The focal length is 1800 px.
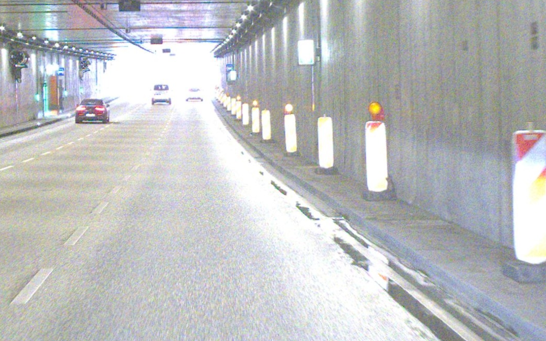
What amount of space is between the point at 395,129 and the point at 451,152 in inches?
178

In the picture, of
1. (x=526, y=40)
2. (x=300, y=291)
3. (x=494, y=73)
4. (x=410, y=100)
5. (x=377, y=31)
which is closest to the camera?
(x=300, y=291)

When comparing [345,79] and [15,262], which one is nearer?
[15,262]

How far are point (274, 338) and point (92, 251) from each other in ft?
24.0

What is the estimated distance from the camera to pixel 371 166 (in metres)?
33.4

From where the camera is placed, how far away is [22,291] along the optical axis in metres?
15.0

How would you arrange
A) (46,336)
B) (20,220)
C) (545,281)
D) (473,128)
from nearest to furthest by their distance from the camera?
(46,336)
(545,281)
(473,128)
(20,220)

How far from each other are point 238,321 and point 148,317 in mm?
669

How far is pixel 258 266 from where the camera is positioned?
1801cm

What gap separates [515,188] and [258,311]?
15.3 feet

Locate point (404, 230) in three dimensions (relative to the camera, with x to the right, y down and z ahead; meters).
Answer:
(1.57, 0.70, 21.53)

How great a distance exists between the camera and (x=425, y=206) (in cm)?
2488

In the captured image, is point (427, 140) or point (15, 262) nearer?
point (15, 262)

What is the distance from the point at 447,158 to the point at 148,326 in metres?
10.5

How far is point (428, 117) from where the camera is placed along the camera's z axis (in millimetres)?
24770

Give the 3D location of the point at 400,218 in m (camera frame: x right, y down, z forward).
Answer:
(1.68, 0.62, 23.69)

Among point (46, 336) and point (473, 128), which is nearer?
point (46, 336)

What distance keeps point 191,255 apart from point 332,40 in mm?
25639

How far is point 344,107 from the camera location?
37.8 metres

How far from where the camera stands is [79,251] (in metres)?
19.2

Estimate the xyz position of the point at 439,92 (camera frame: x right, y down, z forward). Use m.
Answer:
(2.19, -1.01, 23.67)

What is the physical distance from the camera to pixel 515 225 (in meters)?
17.5

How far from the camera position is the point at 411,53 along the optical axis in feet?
88.6
